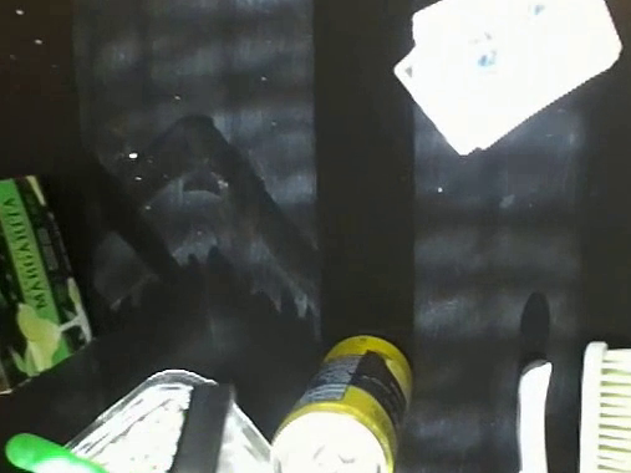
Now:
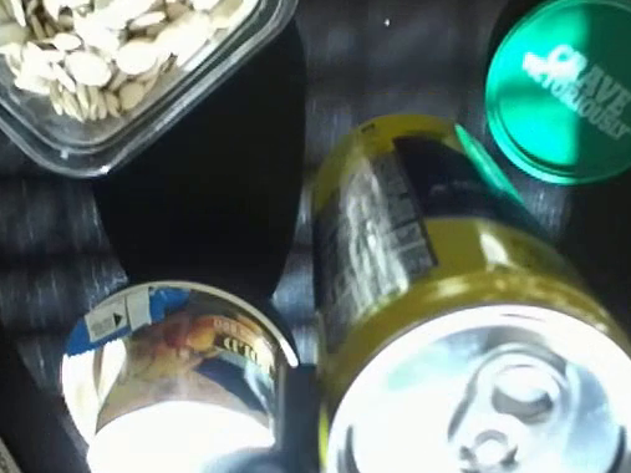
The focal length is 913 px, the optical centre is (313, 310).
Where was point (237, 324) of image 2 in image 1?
out of view
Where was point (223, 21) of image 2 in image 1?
out of view
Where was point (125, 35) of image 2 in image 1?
out of view
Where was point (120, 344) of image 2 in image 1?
out of view
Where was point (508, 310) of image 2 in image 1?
out of view
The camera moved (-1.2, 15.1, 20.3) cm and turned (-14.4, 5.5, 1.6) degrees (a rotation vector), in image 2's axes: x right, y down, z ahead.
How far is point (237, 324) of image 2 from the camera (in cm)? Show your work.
In image 1: out of view, so can't triangulate
Depth ~ 41.0 cm
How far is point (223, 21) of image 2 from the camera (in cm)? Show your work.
In image 1: out of view, so can't triangulate
Depth ~ 36.1 cm
